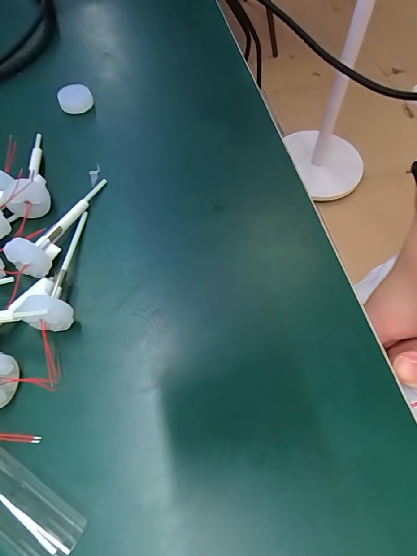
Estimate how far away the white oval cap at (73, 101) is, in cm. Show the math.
Opposite edges: (57, 98), (93, 99)
Physical span ≈ 2.3 cm
Span in pixels = √((93 − 57)² + (99 − 98)²) = 36 px
Focal length ≈ 360 px
Depth = focal length × physical span ÷ span in pixels = 360 × 2.3 ÷ 36 = 23.0 cm
